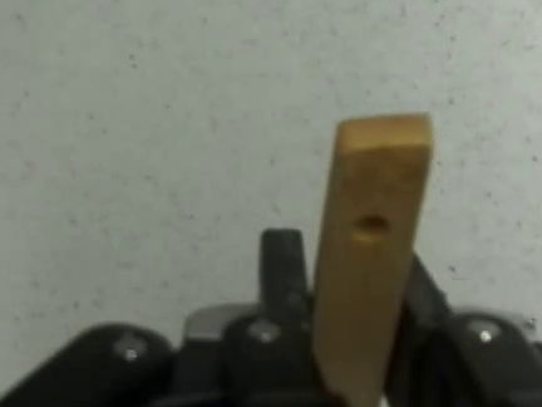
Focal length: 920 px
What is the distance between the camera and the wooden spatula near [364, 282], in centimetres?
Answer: 13.2 centimetres
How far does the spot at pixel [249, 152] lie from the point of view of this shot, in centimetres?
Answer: 34.4 centimetres
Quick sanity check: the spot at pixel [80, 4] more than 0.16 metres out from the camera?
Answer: Yes
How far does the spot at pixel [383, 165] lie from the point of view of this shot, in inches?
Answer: 4.7 inches
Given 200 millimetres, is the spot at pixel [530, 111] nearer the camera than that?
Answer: No
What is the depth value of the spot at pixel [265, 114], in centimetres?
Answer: 34.4 centimetres
